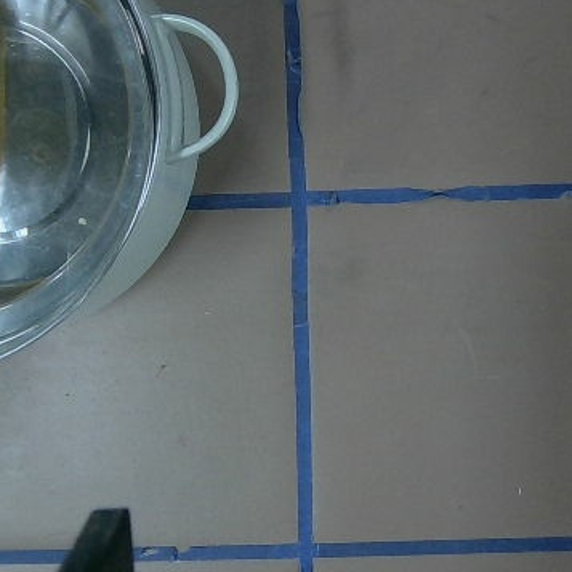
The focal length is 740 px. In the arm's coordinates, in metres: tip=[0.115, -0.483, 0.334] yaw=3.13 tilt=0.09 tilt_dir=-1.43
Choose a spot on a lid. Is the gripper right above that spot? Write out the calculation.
Lid: at (40, 186)
Where the gripper would land: (326, 338)
Gap right in the picture: about -0.168 m
Gap up in the picture: about 0.098 m
Picture right, in the arm's axes = (cos(yaw), sin(yaw)) = (cos(3.13), sin(3.13)) = (-1.000, 0.012)
Picture up, in the arm's axes = (-sin(yaw), cos(yaw)) = (-0.012, -1.000)
Move = gap right * picture right + gap up * picture up = -0.168 * (-1.000, 0.012) + 0.098 * (-0.012, -1.000) = (0.167, -0.100) m
Target = tip + move = (0.115, -0.483) + (0.167, -0.100) = (0.282, -0.583) m
Distance to move = sqrt(0.167^2 + (-0.100)^2) = 0.195 m
Lined up (within 0.02 m)? 0.195 >= 0.02, so no
